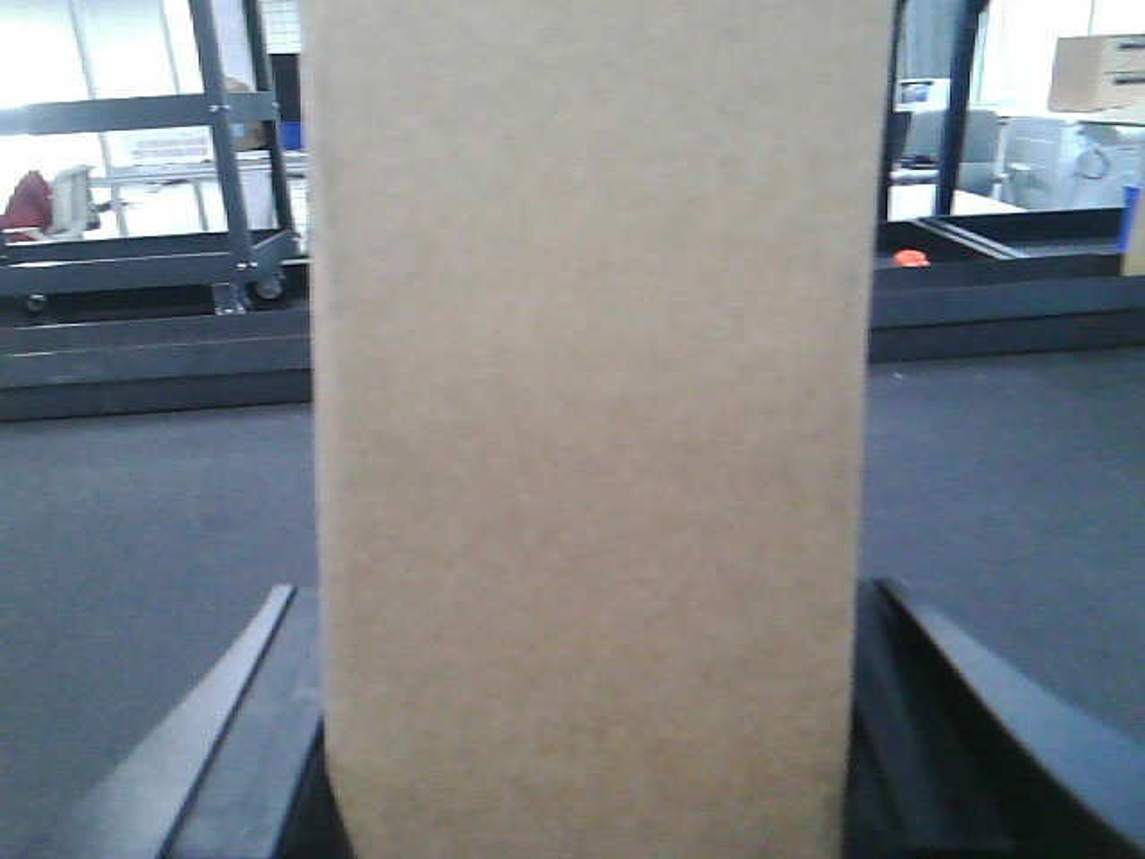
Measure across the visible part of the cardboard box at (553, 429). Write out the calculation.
Real size ~ 5.2 cm
Edges: (315, 429), (863, 429)
Apparent size = 863 - 315 = 548 px
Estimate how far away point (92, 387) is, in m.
0.993
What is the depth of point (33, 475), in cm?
85.2
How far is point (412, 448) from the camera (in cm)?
7.8
